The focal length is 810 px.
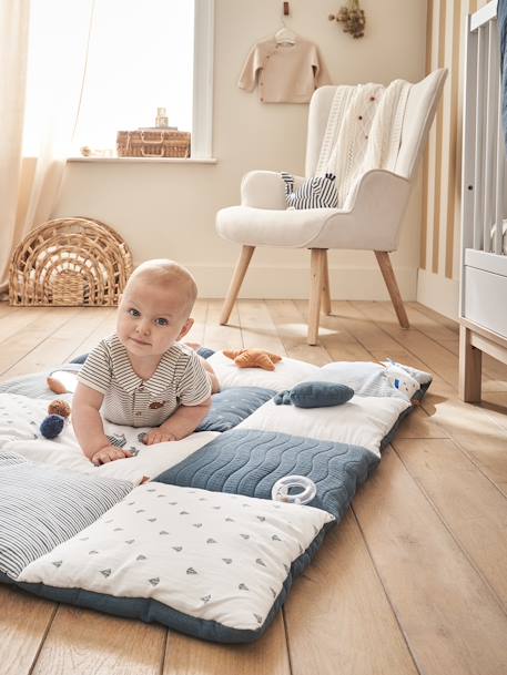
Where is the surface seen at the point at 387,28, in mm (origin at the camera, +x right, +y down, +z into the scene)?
(646, -1489, 3912)

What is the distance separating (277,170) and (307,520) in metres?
3.06

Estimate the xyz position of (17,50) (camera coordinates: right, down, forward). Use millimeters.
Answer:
(-1071, -1302, 3686)

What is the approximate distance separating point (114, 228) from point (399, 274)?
144cm

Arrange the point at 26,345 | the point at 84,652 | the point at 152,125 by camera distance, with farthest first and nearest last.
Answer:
1. the point at 152,125
2. the point at 26,345
3. the point at 84,652

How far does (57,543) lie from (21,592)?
78 millimetres

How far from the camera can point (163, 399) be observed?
1529mm

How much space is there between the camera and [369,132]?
3.29 meters

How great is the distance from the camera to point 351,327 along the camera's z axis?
10.5 feet

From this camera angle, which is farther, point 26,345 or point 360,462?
point 26,345

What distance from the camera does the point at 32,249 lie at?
12.1 ft

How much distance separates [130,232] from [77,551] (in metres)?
3.15

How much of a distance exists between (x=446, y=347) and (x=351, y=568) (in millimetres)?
1777

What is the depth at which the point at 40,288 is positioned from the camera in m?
3.65

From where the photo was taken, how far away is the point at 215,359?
2164 mm

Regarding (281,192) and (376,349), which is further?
(281,192)

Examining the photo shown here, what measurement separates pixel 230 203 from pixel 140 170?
1.54 ft

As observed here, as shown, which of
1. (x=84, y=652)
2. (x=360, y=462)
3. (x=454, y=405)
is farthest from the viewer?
(x=454, y=405)

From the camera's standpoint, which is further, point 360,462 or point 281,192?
point 281,192

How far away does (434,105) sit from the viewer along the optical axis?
119 inches

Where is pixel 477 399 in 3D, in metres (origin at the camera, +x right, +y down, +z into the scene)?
(0.55, 0.15, 2.01)

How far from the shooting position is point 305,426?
1562mm

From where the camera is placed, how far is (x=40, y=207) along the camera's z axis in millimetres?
3867
